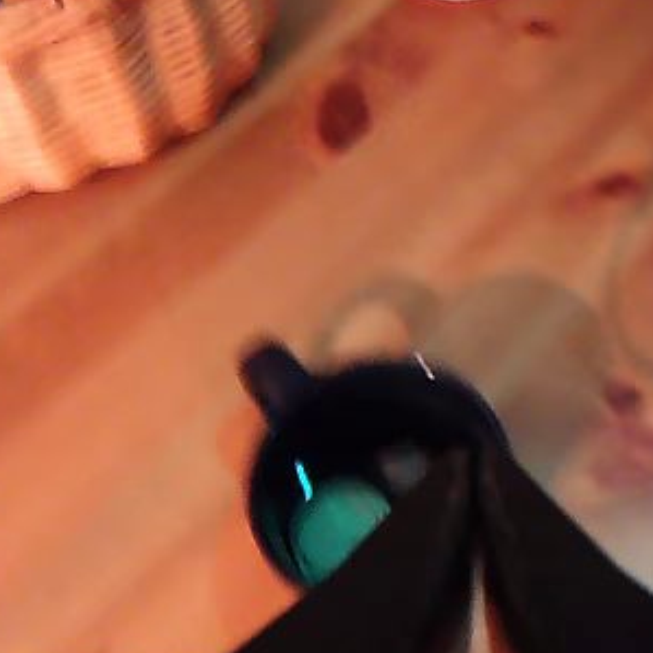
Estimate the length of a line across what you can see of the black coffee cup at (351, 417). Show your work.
Physical size: about 7.0 cm
Edge pixels: (247, 494), (427, 363)
Size in pixels = sqrt((427 - 247)^2 + (494 - 363)^2) = 223 px
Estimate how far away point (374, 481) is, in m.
0.352
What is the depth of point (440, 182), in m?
0.464
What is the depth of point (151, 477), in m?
0.402
